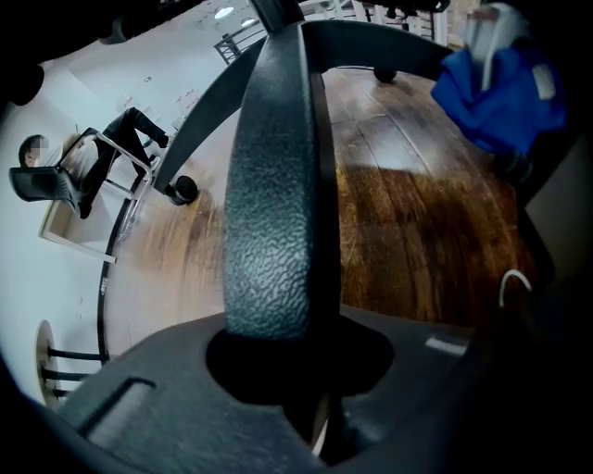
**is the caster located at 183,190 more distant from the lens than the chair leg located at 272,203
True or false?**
True

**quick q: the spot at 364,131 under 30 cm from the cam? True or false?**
True

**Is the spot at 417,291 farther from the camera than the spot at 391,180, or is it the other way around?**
The spot at 391,180

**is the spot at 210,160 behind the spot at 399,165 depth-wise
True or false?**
True

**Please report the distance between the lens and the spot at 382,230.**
Roughly 12.8 cm

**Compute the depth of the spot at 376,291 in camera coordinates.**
Roughly 11.2 cm

